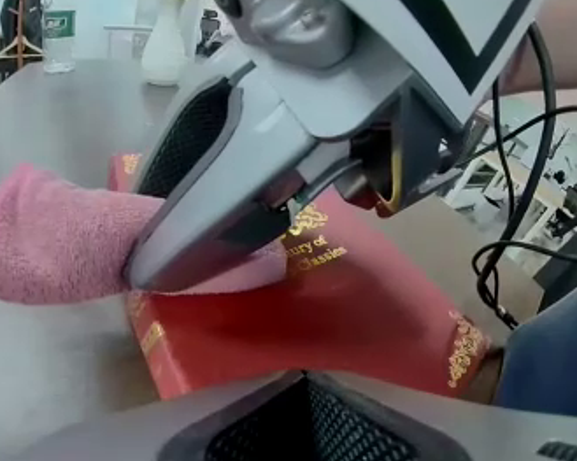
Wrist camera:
(1) Distance of the spot at (123, 113) from the lens? [centimeters] Reply in plain English.
Solution: Roughly 39.0 centimeters.
(2) what depth is the spot at (334, 102) at
[centimeters] Reply in plain English.
Solution: The spot at (334, 102) sits about 7.7 centimeters away.
(3) Now find how far the spot at (334, 102) is from the spot at (393, 83). [centimeters] Reply in plain English.
Solution: I'd say 1.9 centimeters.
(4) Please tell me the depth of the spot at (470, 335) as seen from the camera. [centimeters] Reply in plain English.
Solution: Close to 13.9 centimeters.
(5) From this vantage point, how far off is the spot at (256, 86)? [centimeters] Reply in plain English.
Solution: 10.3 centimeters.
